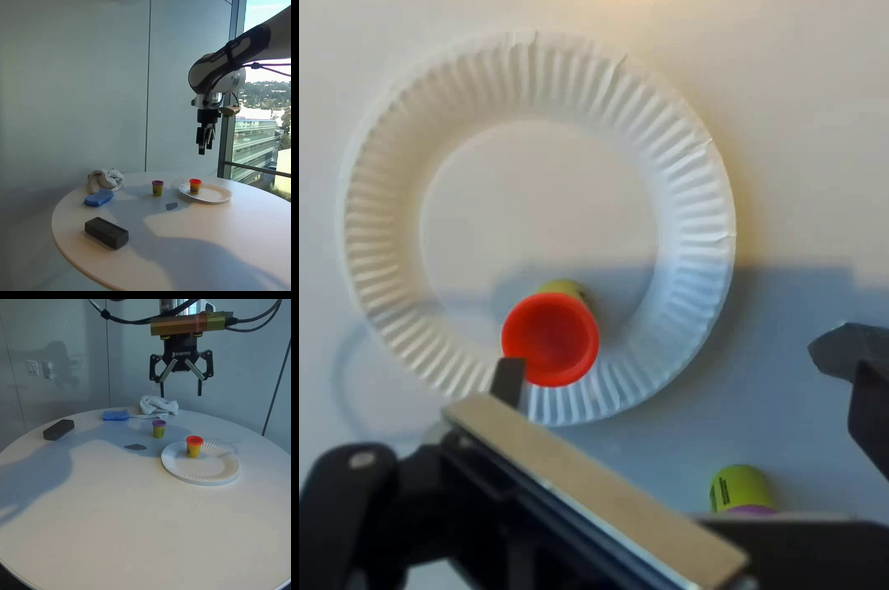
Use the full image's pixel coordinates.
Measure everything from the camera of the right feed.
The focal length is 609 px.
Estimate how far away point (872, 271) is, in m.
0.338
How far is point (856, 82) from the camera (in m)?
0.306
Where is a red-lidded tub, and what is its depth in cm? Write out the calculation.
Position in the image: (550, 340)
Edges: (504, 354), (595, 319)
Size in pixels = √((595 - 504)² + (354 - 319)²) = 97 px
True size ≈ 5.1 cm
Distance from the camera = focal length · true size / size in pixels = 609 · 5.1 / 97 = 32.0 cm
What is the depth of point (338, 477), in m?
0.100
